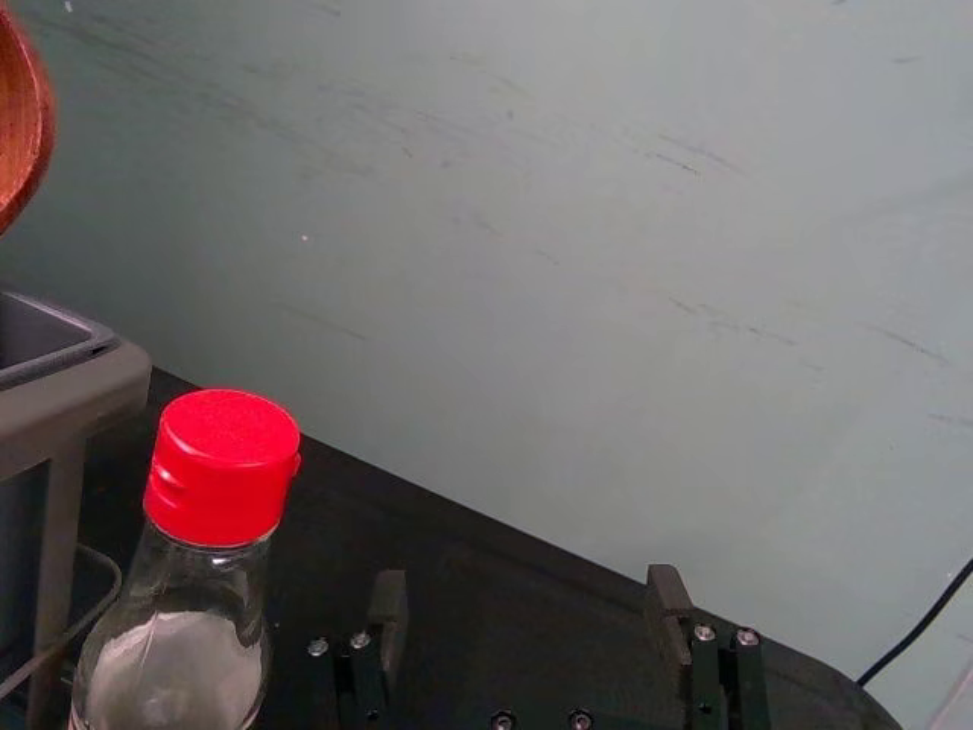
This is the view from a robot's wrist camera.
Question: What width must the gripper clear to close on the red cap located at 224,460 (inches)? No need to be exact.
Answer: 1 in

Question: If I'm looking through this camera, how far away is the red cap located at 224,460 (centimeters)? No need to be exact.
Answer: 12 cm

